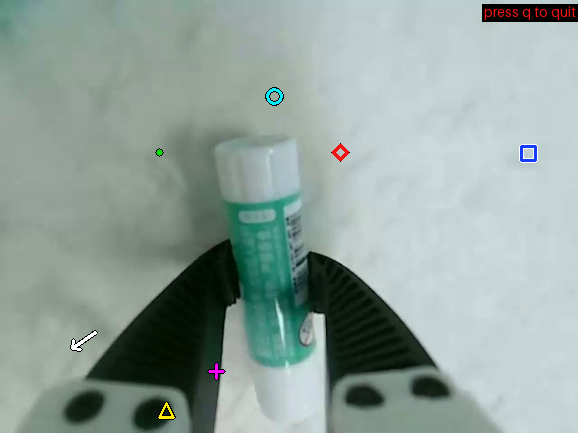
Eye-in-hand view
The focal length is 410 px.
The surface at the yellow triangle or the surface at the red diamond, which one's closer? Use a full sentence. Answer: From the camera's viewpoint, the closer of the surface at the red diamond and the surface at the yellow triangle is the surface at the yellow triangle.
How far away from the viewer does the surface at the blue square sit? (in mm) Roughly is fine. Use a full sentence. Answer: The depth of the surface at the blue square is 155 mm.
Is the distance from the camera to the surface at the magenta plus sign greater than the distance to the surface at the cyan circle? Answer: nope
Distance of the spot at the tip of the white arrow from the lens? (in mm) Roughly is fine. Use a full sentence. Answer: The camera depth at the spot at the tip of the white arrow is 144 mm.
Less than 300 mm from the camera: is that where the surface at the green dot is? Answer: yep
